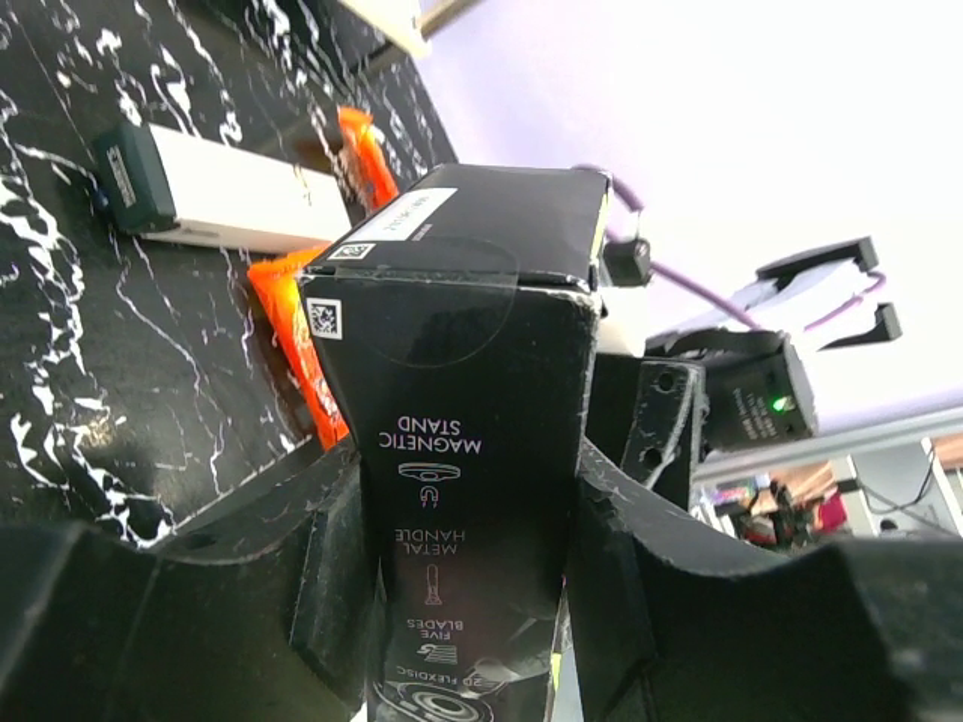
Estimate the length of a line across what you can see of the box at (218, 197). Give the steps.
Actual size ≈ 6.4 cm
Edge pixels: (208, 244), (230, 147)
Size in pixels = √((230 − 208)² + (244 − 147)²) = 99 px
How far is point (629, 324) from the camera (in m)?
0.28
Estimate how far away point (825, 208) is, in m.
0.70
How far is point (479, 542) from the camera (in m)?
0.11
